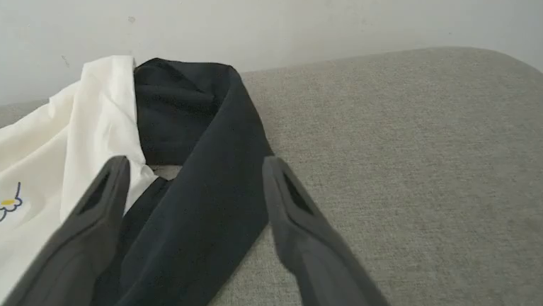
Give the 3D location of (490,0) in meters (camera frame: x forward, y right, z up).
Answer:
(0.491, 0.280, 0.197)

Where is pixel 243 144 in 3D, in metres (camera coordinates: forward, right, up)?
(0.243, -0.019, 0.006)

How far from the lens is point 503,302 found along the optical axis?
0.639ft

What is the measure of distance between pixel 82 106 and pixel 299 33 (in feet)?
1.098

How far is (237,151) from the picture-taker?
238 mm

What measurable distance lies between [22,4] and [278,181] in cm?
51.0

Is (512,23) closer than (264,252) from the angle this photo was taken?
No

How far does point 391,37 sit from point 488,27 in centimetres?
12.6

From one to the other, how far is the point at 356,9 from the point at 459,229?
344 mm

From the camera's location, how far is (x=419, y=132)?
29.2 centimetres

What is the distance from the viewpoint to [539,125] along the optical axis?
30.4 centimetres

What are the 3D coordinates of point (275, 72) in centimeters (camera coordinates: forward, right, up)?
(39.6, 0.4, 9.0)

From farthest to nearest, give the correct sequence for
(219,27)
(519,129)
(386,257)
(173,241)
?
1. (219,27)
2. (519,129)
3. (386,257)
4. (173,241)

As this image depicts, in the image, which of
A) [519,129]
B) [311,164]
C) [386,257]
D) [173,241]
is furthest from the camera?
[519,129]

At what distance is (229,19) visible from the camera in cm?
46.7

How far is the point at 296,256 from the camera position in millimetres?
85

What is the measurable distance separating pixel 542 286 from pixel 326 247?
176 mm

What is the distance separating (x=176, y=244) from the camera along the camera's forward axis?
7.37 inches

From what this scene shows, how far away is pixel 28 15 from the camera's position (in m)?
0.423

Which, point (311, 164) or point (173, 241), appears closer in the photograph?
point (173, 241)

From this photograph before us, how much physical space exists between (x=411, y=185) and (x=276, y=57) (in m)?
0.320

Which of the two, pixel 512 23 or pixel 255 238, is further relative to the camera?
pixel 512 23

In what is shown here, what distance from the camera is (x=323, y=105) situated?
32.6cm
